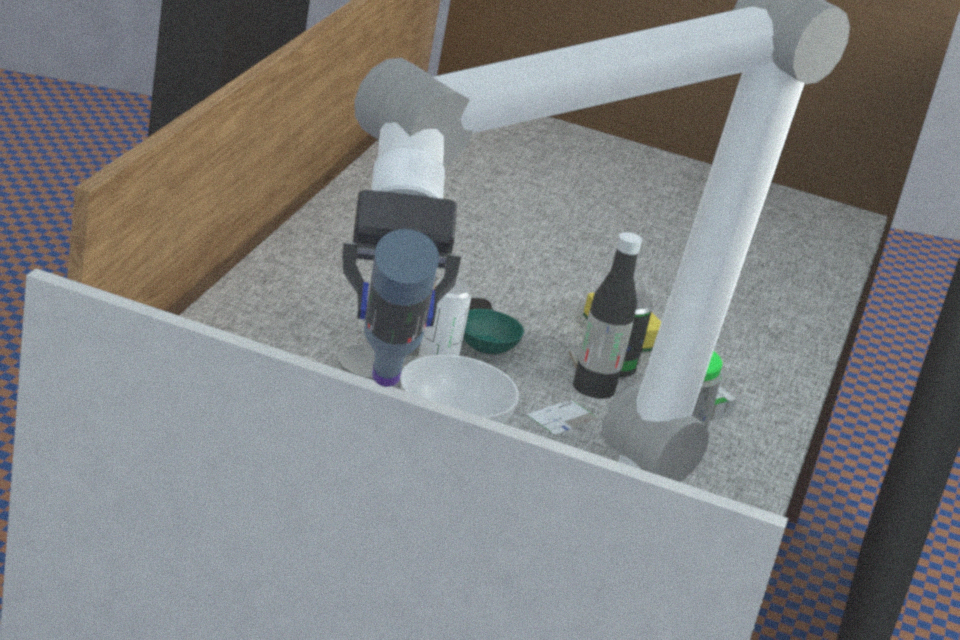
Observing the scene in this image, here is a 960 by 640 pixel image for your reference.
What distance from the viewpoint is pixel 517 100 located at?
194.8 centimetres

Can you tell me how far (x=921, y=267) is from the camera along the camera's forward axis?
4.746 meters

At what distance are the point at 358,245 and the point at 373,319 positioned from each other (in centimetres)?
10.1

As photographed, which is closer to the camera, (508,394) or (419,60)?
(508,394)

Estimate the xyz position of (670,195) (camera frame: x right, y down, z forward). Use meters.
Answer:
(0.326, -0.213, 3.173)

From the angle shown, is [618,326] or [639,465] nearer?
[639,465]

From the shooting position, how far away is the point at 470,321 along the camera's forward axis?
2.601m

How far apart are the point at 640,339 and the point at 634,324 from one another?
0.032 metres

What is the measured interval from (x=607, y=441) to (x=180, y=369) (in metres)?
0.537

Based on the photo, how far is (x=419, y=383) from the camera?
2407 mm

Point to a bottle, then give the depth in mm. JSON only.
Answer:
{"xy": [399, 300], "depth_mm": 1745}

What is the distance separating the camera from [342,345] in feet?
8.256

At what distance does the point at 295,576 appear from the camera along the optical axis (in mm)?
2106

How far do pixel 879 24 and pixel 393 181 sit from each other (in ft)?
4.970

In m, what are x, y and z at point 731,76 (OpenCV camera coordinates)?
(0.441, -0.427, 3.252)

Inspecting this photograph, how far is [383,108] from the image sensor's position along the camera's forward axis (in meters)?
1.932

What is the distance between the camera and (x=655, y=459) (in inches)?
85.95
